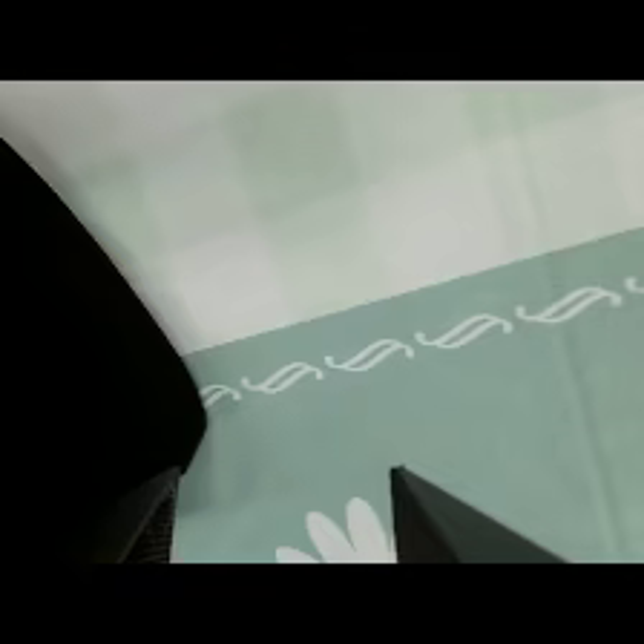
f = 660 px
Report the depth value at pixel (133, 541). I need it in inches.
5.9
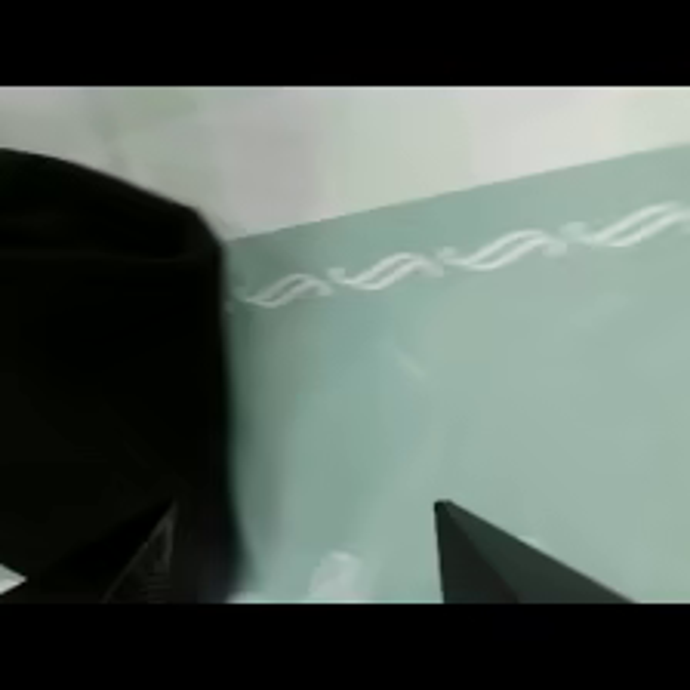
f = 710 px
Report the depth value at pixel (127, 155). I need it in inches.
9.4
